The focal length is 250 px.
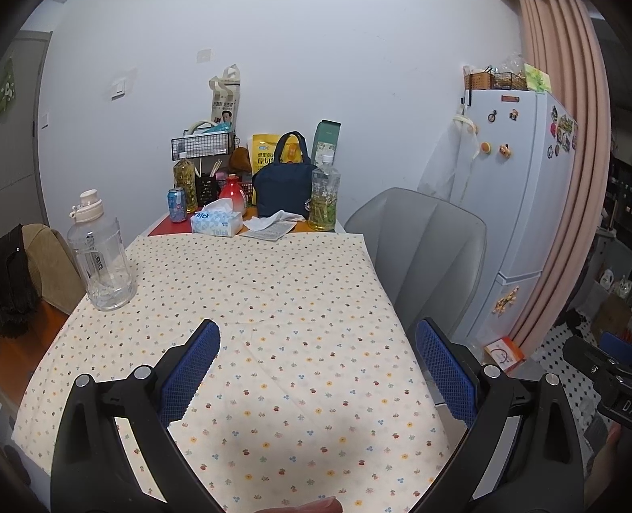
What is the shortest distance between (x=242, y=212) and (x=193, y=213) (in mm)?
227

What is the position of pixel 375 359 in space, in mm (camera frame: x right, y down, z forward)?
(92, 159, 350)

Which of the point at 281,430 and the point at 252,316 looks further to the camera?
the point at 252,316

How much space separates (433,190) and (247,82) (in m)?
1.060

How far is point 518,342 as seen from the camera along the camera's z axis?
109.1 centimetres

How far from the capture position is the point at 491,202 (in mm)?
932

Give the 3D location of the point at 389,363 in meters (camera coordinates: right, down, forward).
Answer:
(0.112, 0.165, 0.343)

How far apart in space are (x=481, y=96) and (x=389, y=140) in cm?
57.8

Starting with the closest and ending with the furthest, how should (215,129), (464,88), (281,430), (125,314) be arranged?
(281,430) < (125,314) < (215,129) < (464,88)

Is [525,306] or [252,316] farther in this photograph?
[525,306]

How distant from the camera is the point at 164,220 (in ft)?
2.550

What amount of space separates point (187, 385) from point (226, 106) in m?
1.054

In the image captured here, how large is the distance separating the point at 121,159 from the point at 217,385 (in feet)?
4.040

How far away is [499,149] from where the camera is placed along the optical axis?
0.820m

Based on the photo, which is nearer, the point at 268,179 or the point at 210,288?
the point at 210,288

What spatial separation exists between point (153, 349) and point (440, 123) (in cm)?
144.2

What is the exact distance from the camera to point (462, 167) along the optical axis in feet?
3.473

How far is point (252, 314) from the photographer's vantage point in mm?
421

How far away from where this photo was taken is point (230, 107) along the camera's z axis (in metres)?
0.837

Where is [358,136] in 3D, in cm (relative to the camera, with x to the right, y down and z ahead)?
(19.7, -55.9, 104.7)

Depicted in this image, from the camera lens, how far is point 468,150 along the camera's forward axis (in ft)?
3.266

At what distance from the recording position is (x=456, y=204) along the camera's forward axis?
113.9 centimetres

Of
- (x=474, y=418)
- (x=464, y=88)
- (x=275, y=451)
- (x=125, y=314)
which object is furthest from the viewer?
(x=464, y=88)
